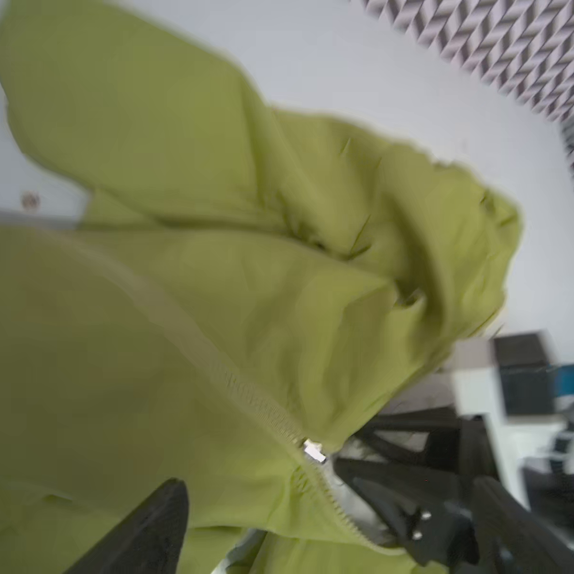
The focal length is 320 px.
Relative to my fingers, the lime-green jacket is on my left.
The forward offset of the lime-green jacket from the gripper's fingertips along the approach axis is 16.9 cm.
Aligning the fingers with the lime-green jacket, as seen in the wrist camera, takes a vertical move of 0.8 cm up.
